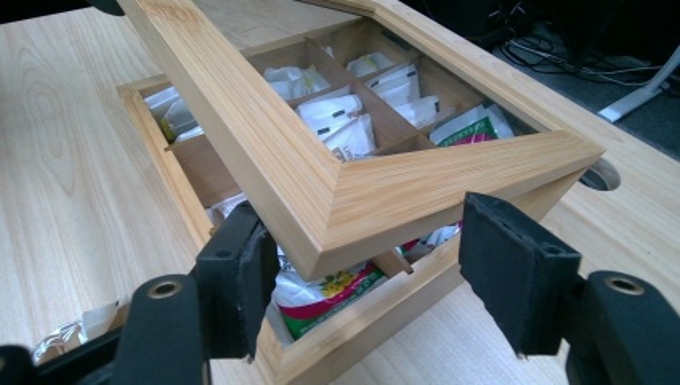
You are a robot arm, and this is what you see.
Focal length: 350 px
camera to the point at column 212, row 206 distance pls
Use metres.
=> 0.260 m
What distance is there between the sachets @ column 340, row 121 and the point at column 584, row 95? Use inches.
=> 67.8 in
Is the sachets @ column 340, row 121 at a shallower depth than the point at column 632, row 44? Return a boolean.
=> true
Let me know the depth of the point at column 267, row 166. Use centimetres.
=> 8.9 cm
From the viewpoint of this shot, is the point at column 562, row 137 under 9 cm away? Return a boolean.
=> false
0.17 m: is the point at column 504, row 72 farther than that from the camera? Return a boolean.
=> true
